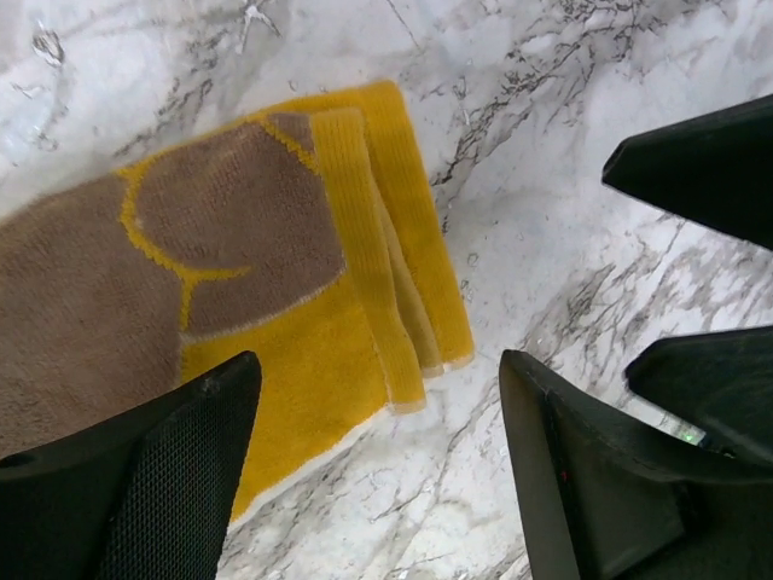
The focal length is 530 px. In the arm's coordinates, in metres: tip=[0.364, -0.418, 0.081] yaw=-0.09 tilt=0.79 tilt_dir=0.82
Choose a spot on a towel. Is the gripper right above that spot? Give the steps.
Towel: at (251, 242)
Spot straight below the gripper: (321, 322)
Offset right in the picture ≈ -0.023 m
Offset up in the picture ≈ 0.031 m
Picture right, in the arm's axes = (cos(yaw), sin(yaw)) = (cos(-0.09), sin(-0.09)) = (0.996, -0.090)
Picture up, in the arm's axes = (-sin(yaw), cos(yaw)) = (0.090, 0.996)
Move = offset right * picture right + offset up * picture up = -0.023 * (0.996, -0.090) + 0.031 * (0.090, 0.996) = (-0.020, 0.033) m
New position = tip + move = (0.364, -0.418) + (-0.020, 0.033) = (0.344, -0.385) m
Distance to move = sqrt((-0.020)^2 + 0.033^2) = 0.039 m
Lined up (within 0.02 m)? 0.039 >= 0.02, so no
